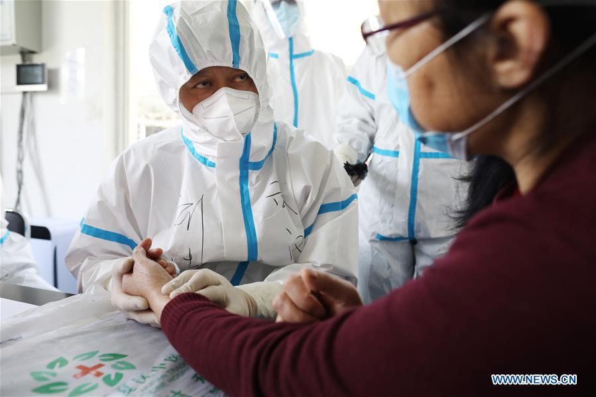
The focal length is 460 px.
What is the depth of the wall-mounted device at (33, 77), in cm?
309.4
